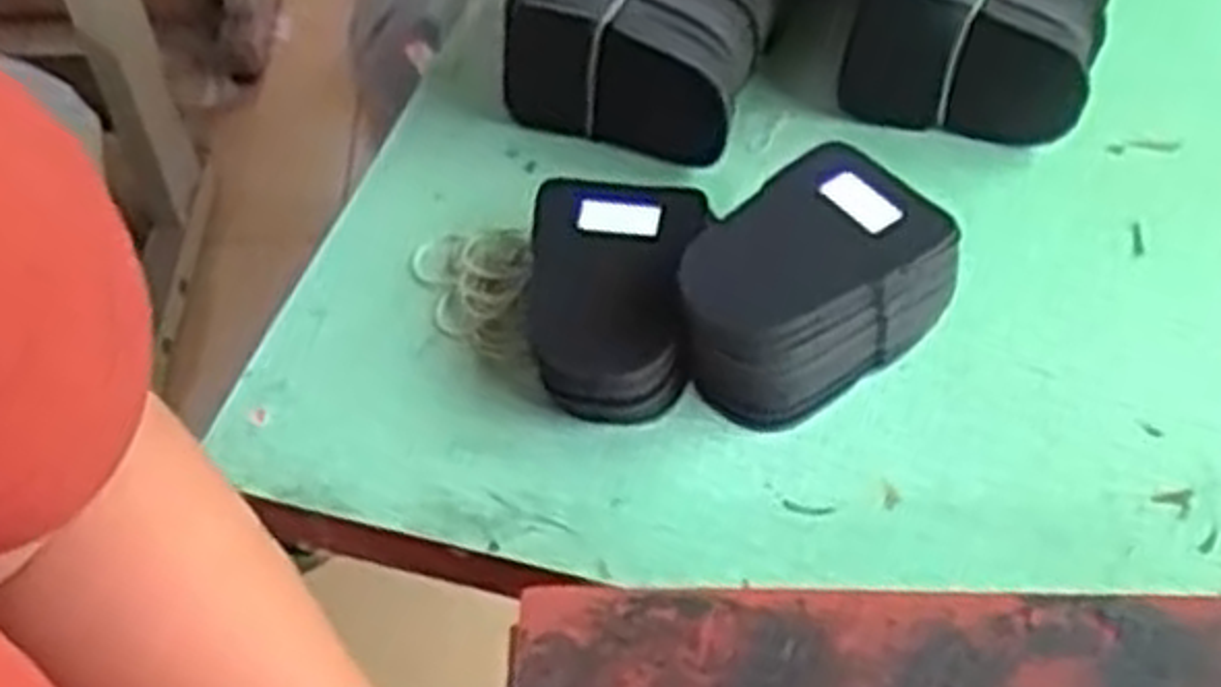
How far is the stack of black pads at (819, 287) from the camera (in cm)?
72.4
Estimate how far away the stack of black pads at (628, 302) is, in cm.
73.3
